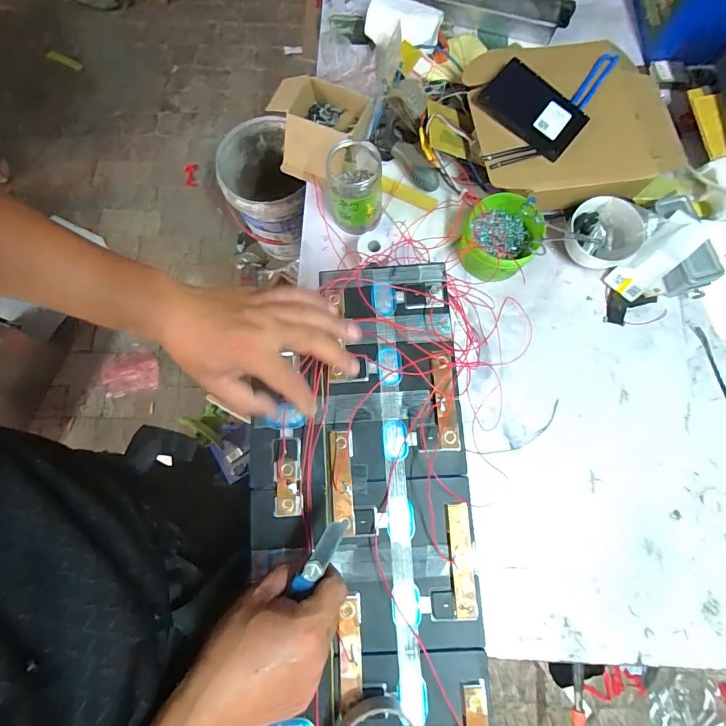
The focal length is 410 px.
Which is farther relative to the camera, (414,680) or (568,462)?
(568,462)

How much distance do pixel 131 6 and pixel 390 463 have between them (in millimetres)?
2379

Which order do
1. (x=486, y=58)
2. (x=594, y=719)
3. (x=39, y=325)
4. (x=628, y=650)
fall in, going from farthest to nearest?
(x=39, y=325), (x=594, y=719), (x=486, y=58), (x=628, y=650)

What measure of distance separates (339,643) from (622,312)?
639 mm

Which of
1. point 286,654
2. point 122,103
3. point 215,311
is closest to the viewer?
point 286,654

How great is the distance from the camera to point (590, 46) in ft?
2.275

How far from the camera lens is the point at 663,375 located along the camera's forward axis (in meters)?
0.654

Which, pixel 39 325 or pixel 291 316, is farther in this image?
pixel 39 325

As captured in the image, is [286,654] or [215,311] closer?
[286,654]

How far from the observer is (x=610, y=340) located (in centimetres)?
66.9

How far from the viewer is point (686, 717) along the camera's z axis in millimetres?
1161

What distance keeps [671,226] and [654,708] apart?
1.363 meters

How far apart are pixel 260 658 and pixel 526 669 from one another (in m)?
1.255

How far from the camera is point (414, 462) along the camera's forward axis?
0.430 metres

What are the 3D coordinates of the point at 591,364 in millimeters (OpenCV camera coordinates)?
(369, 3, 660)

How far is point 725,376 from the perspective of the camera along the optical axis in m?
0.656

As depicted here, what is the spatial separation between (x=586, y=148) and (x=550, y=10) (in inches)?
13.35

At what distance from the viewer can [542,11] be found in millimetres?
769

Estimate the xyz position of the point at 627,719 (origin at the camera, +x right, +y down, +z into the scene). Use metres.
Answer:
(0.757, 1.021, 1.170)

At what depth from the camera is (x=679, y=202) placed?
65.4cm

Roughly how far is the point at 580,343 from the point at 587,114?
373mm

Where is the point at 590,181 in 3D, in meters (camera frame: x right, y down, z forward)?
(0.359, -0.286, 0.644)

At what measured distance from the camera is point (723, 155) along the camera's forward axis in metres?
0.663
